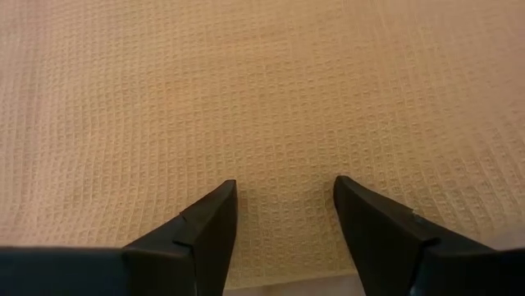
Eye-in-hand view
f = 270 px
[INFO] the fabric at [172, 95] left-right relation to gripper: left
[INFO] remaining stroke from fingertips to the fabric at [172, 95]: 3 cm
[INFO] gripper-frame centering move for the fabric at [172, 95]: left 6 cm / up 4 cm
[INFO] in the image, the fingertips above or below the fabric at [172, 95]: below
